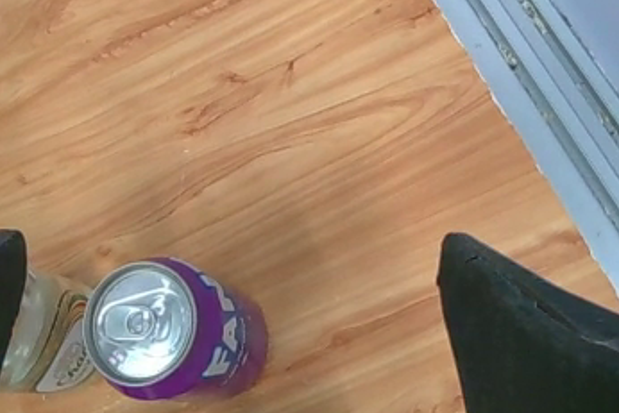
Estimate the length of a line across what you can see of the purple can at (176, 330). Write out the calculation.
Physical size: about 6.0 cm
Edges: (176, 260), (176, 397)
Apparent size = 397 - 260 = 137 px
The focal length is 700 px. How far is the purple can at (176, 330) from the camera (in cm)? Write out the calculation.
Distance from the camera = focal length * physical size / apparent size = 700 * 6.0 / 137 = 30.7 cm
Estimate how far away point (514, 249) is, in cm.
38.8
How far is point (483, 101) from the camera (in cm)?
41.9
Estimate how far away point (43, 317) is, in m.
0.336
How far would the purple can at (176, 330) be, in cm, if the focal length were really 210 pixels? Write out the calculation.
Distance from the camera = focal length * physical size / apparent size = 210 * 6.0 / 137 = 9.2 cm
